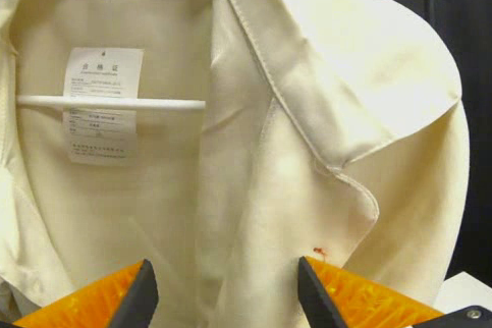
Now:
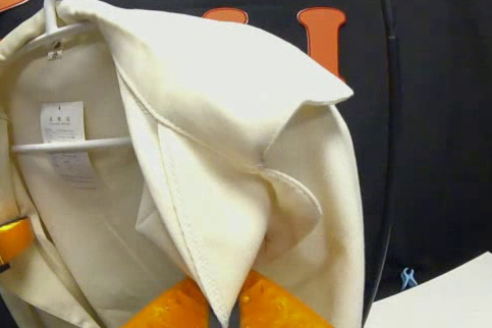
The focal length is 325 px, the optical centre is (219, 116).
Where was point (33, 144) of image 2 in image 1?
[51, 96]
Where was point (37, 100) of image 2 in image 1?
[69, 41]
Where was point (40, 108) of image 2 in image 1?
[71, 52]
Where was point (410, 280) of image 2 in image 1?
hidden
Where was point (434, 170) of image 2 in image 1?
hidden
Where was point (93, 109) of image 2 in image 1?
[153, 61]
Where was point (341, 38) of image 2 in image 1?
hidden
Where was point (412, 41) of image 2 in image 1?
hidden
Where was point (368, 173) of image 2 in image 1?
hidden
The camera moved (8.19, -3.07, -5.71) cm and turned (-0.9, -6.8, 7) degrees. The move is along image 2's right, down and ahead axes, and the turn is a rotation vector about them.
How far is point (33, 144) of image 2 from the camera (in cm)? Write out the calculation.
Match in image 1: (51, 96)
Lens distortion: too large to triangulate
Depth by eye: about 26.2 cm
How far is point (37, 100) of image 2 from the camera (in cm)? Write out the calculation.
Match in image 1: (69, 41)
Lens distortion: too large to triangulate
Depth by eye: about 25.8 cm
